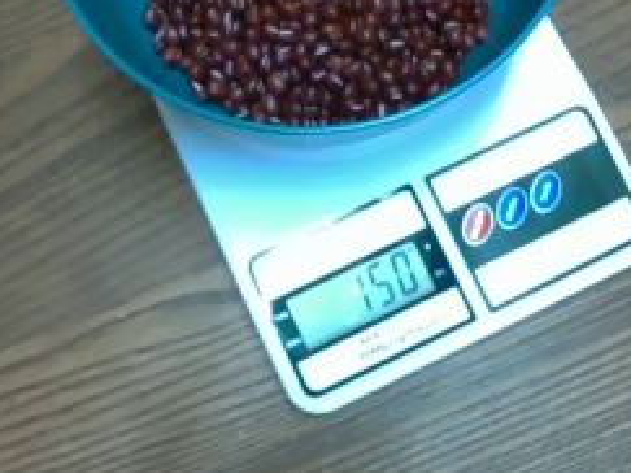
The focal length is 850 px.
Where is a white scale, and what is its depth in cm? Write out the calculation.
Pixel: (411, 232)
Edge pixels: (229, 266), (594, 96)
Apparent span = sqrt((594 - 229)^2 + (266 - 96)^2) = 403 px
Real span: about 15.3 cm
Distance from the camera = focal length * real span / apparent span = 850 * 15.3 / 403 = 32.3 cm
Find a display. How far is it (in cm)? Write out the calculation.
Pixel: (383, 284)
Edge pixels: (300, 326), (425, 263)
Apparent span = sqrt((425 - 300)^2 + (326 - 263)^2) = 140 px
Real span: about 5.2 cm
Distance from the camera = focal length * real span / apparent span = 850 * 5.2 / 140 = 31.6 cm
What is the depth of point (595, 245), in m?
0.32
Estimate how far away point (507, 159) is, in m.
0.32
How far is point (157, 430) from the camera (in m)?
0.32
